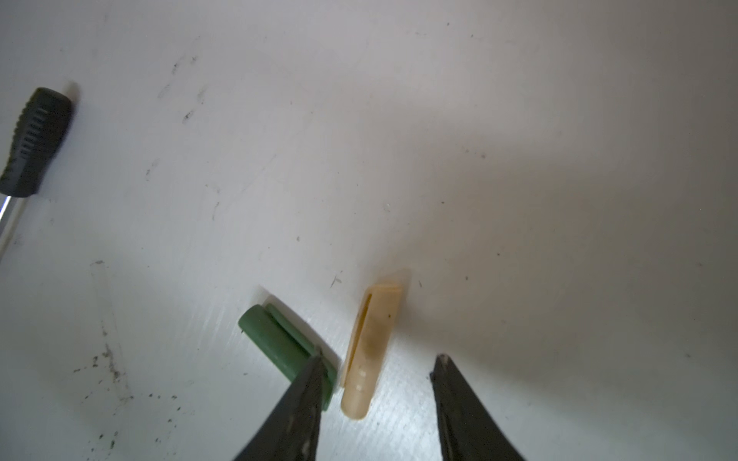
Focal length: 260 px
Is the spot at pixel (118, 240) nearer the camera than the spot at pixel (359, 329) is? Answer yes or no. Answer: no
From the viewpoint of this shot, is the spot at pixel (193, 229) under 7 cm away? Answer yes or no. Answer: no
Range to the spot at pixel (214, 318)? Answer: 15 cm
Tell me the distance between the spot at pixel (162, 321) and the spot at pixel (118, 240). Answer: 6 cm
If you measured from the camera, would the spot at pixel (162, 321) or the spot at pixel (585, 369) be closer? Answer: the spot at pixel (585, 369)
